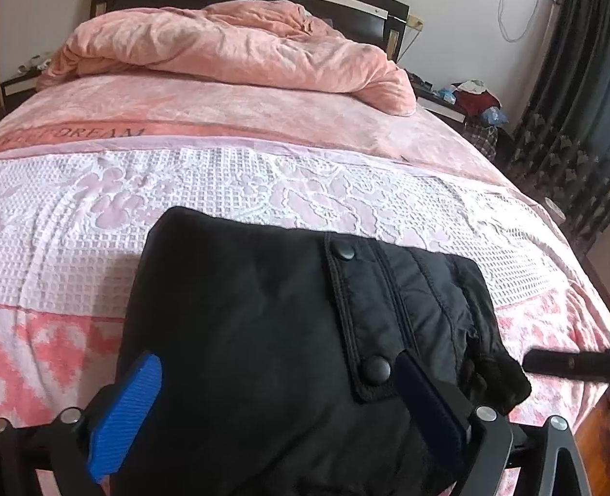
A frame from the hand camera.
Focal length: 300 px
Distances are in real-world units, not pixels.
A straight line from point (209, 294) to point (165, 77) would be 34.5 inches long.
From the look of it, point (165, 77) is 29.3 inches from the camera.
From the look of it, point (209, 294) is 6.8 inches from the camera.
Along the camera's viewing axis, point (196, 35) is 26.9 inches out.
Depth comparison of point (113, 458) and point (61, 277): the farther is point (61, 277).
The distance between the lens and point (379, 309) is 7.3 inches.
